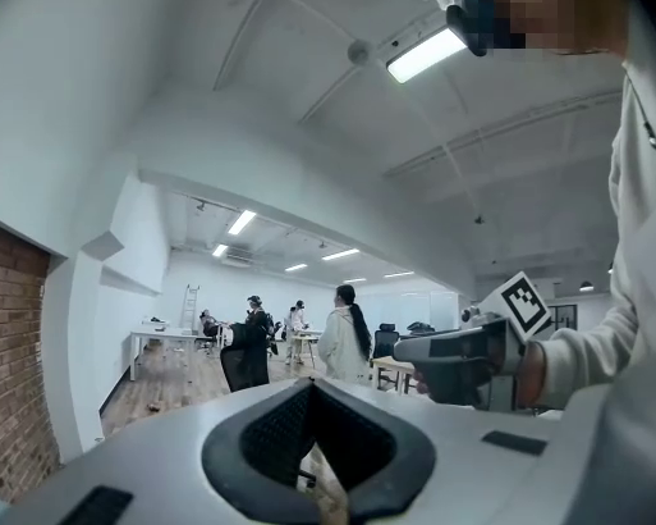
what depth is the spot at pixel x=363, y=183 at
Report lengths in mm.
Somewhere near 2611 millimetres.
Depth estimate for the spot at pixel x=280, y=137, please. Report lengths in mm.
1802 millimetres.
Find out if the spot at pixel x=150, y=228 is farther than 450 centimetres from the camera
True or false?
false
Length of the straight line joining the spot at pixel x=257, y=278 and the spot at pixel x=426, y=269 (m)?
5.038 metres
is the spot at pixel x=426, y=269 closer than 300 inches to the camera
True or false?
true
